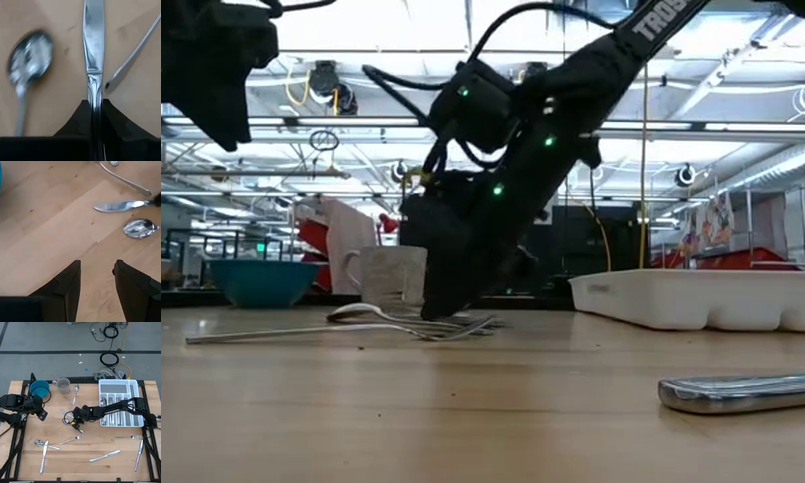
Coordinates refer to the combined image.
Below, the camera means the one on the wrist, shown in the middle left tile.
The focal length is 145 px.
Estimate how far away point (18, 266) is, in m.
0.26
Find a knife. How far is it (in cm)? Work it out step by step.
Pixel: (120, 205)
Endpoints: (96, 209), (152, 202)
Span in pixels = √((152 - 96)² + (209 - 202)²) = 56 px
Actual span ≈ 12.1 cm
Distance = focal length × actual span / span in pixels = 145 × 12.1 / 56 = 31.3 cm
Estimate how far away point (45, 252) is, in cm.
27.1
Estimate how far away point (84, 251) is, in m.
0.28
